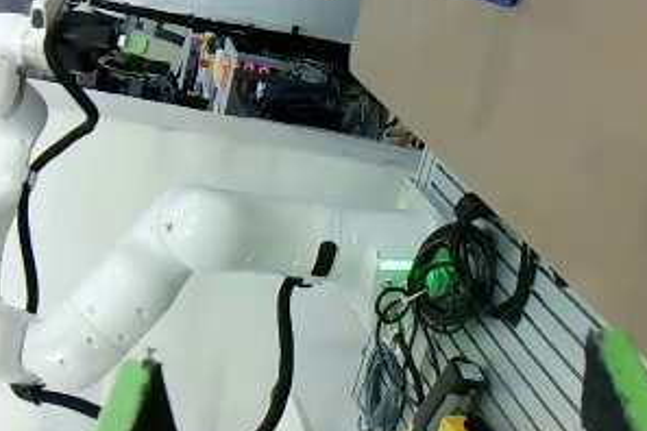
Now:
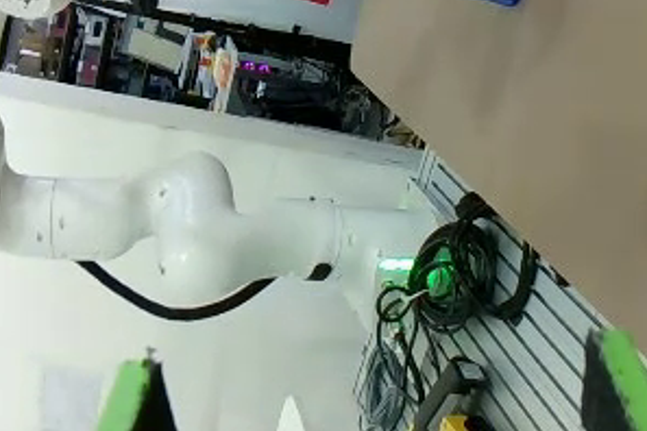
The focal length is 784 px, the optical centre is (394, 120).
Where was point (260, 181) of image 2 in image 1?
[258, 182]
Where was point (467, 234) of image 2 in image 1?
[466, 234]
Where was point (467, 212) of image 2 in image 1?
[466, 212]
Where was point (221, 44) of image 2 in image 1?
[220, 45]
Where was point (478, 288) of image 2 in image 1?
[477, 288]
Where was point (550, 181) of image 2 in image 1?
[548, 182]
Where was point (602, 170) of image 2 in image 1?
[600, 171]
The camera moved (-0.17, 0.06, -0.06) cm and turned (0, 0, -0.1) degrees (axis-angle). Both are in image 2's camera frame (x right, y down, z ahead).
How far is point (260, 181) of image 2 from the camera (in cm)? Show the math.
In image 1: (258, 182)
Lens distortion: small
Corrected for the turn = (258, 182) rotated by (0, 0, 0.1) degrees = (258, 182)
Disparity in x = 258 - 260 = -2 px, too small to triangulate
Depth ≈ 220.6 cm
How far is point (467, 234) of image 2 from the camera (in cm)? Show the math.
In image 1: (466, 234)
Lens distortion: small
Corrected for the turn = (466, 234) rotated by (0, 0, 0.1) degrees = (466, 234)
Disparity in x = 466 - 467 = -1 px, too small to triangulate
Depth ≈ 100.5 cm
